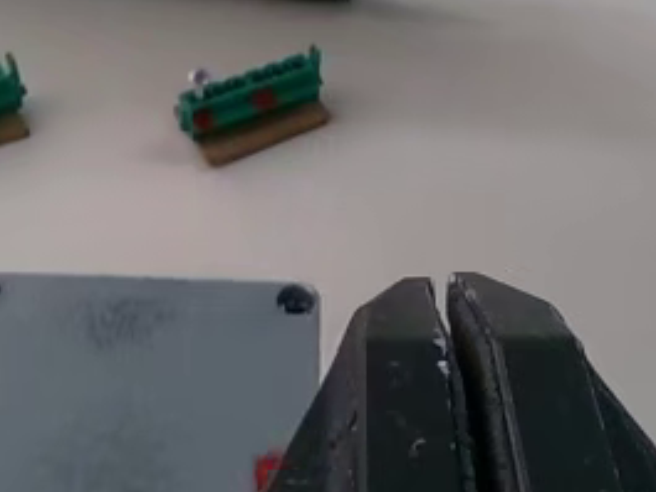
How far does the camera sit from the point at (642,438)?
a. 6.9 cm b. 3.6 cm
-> a.
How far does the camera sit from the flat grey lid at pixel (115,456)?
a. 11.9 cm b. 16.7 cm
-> b.
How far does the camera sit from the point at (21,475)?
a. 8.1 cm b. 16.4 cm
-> b.
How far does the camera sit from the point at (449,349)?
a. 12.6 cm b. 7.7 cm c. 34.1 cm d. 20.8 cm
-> b.
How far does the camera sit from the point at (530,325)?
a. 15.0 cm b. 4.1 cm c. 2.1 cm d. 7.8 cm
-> d.
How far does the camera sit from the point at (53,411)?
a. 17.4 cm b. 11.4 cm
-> a.
